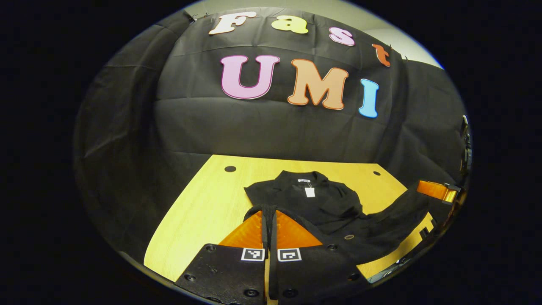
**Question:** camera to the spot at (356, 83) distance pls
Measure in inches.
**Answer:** about 22.3in

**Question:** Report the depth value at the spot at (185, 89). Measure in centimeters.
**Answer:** about 55.3cm

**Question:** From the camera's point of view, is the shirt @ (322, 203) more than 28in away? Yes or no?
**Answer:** no

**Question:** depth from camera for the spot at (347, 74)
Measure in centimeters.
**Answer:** about 54.1cm

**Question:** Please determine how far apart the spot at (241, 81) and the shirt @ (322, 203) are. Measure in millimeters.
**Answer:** about 697mm

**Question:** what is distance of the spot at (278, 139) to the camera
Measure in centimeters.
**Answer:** about 70.9cm

